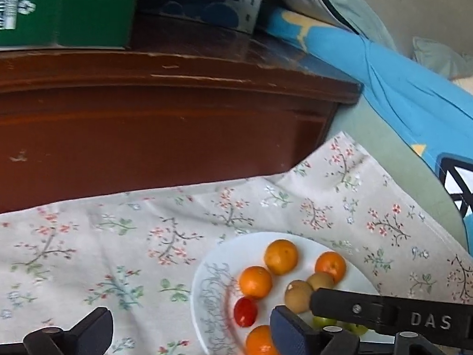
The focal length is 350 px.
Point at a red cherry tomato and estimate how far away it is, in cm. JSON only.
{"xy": [245, 308], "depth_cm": 28.1}
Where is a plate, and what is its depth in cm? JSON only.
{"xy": [214, 295], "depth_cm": 29.1}
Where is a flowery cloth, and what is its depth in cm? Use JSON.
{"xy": [6, 276], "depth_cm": 26.7}
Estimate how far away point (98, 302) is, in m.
0.27
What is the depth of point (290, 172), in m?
0.45
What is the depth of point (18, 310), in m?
0.25
